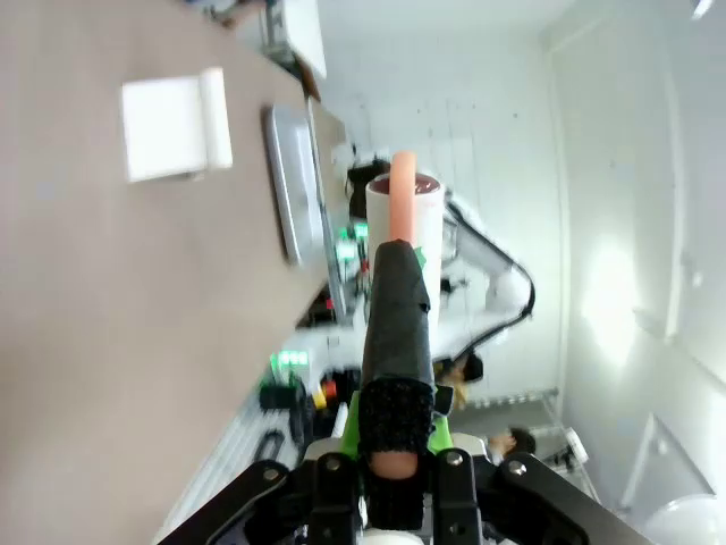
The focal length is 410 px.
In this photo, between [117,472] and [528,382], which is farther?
[528,382]

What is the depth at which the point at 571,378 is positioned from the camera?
11.996 feet

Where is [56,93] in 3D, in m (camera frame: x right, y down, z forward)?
(-0.253, -0.153, 0.248)

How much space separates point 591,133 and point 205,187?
3.156 metres

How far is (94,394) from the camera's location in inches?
11.11

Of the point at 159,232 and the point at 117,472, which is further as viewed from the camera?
the point at 159,232

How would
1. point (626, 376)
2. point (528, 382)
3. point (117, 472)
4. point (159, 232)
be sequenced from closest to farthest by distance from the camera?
point (117, 472), point (159, 232), point (626, 376), point (528, 382)

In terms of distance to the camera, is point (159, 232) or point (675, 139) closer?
point (159, 232)

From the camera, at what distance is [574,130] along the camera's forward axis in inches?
120.69

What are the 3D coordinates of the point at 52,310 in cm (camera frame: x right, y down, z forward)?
(-23.4, 2.4, 24.9)

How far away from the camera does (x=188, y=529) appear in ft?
0.239

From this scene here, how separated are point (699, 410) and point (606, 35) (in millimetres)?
2450

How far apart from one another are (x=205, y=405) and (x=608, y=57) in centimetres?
307.3

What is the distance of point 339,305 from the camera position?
2.259 metres

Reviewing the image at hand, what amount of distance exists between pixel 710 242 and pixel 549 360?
106.08 inches

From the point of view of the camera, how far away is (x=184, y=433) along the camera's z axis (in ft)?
1.335

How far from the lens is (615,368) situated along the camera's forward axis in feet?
8.789

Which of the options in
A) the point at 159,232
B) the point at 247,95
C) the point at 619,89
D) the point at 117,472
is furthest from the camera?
the point at 619,89

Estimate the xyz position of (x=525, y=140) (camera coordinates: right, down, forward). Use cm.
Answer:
(152.3, -129.5, 350.8)

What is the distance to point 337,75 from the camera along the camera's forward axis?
11.661ft

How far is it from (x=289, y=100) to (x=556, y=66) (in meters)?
3.292

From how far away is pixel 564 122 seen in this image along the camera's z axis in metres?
3.243

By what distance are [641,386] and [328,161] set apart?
250.1cm
